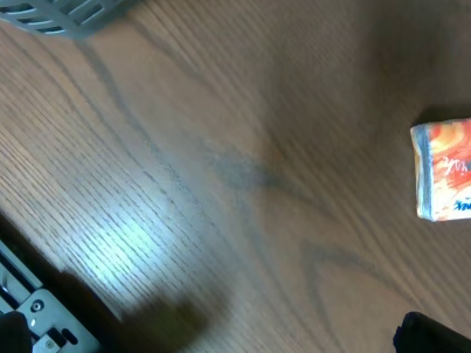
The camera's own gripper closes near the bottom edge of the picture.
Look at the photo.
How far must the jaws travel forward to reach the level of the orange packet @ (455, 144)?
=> Approximately 190 mm
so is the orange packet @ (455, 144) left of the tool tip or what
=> No
